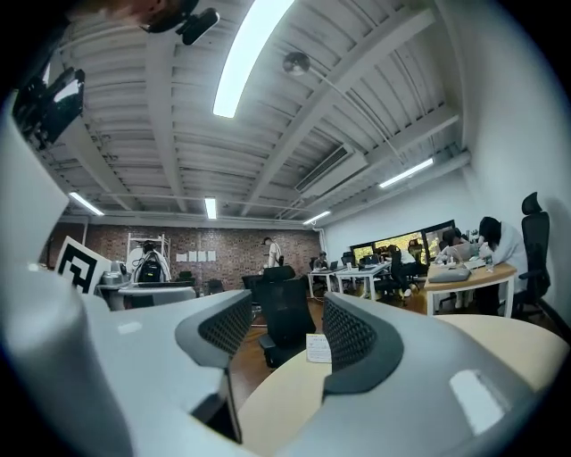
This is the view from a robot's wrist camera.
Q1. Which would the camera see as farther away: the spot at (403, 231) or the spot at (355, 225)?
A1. spot at (355, 225)

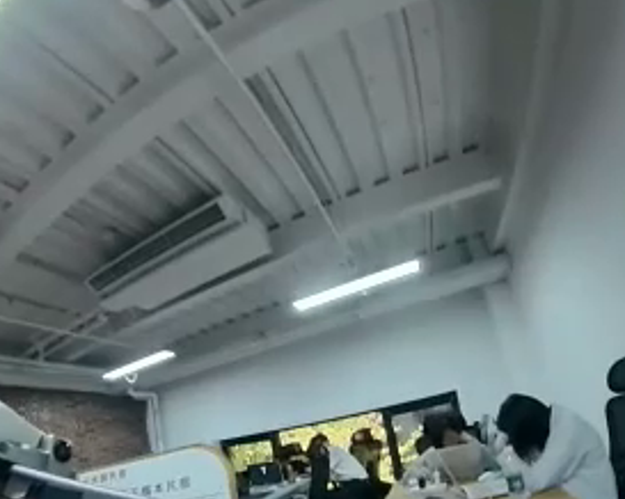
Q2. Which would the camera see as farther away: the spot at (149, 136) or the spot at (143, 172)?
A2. spot at (143, 172)

